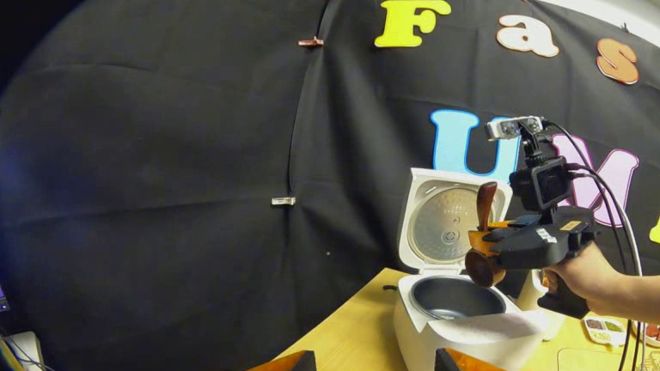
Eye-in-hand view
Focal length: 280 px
The spot at [175, 357] appears at a camera distance of 60.5 centimeters.
By my estimate, the spot at [312, 249] is 107.0 centimeters from the camera.
Of the spot at [284, 196] and the spot at [245, 39], the one with the larger depth is the spot at [284, 196].
Measured from the camera, the farther of the spot at [290, 106] and the spot at [468, 337] is the spot at [290, 106].
Looking through the camera, the spot at [212, 69] is about 71.1 centimeters away.
From the spot at [290, 106] to the spot at [284, 196] it is 39.0 centimeters.
